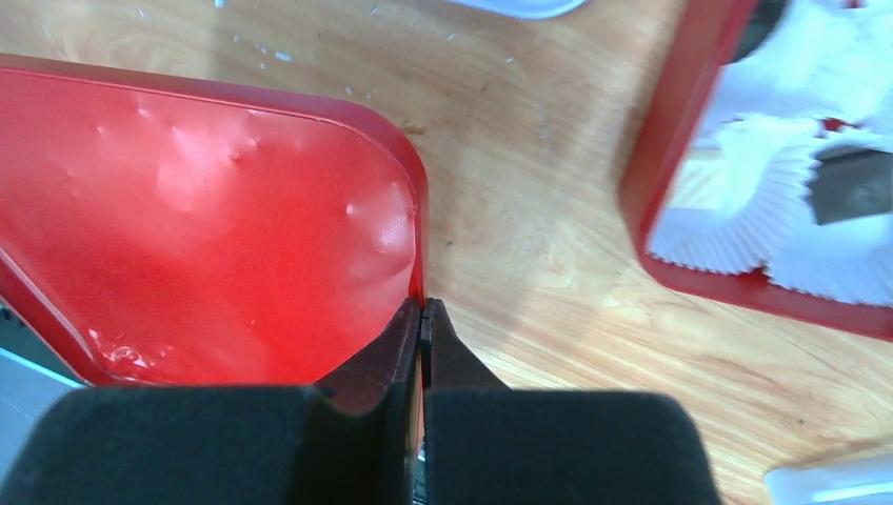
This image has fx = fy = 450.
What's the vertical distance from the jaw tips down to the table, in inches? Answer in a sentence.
The tips are 4.4 in up.
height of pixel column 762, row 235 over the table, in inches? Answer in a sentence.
It's 1.0 in up.
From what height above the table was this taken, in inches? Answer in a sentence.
It's 9.1 in up.
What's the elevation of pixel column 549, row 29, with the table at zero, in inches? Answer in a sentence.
It's 0.0 in up.
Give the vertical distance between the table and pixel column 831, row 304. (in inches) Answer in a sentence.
It's 1.5 in up.
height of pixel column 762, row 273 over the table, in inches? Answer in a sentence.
It's 1.1 in up.
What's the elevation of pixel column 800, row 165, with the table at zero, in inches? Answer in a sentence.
Its height is 1.0 in.
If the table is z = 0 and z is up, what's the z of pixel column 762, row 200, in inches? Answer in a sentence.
It's 0.7 in up.
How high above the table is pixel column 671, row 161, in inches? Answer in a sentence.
It's 2.2 in up.
